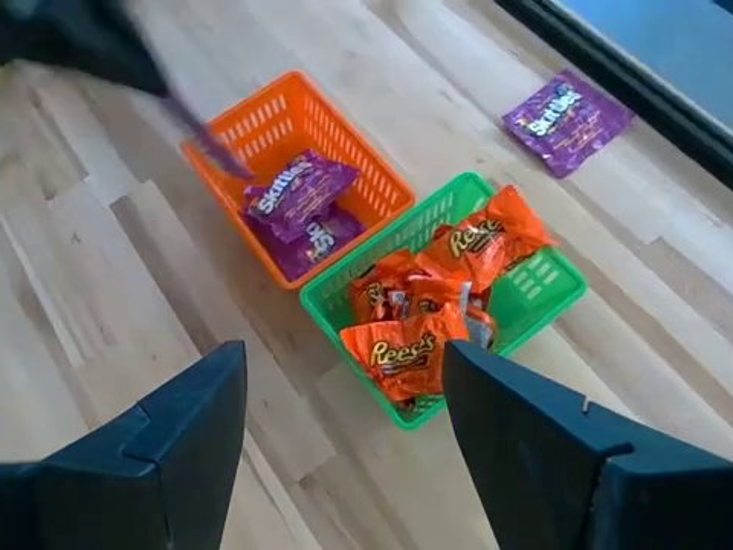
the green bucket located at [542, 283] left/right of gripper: Right.
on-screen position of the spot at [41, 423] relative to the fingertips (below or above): Below.
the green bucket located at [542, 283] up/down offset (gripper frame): 6.8 centimeters down.
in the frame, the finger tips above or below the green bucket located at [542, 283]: Below.
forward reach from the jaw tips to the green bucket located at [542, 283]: 22.4 centimeters.
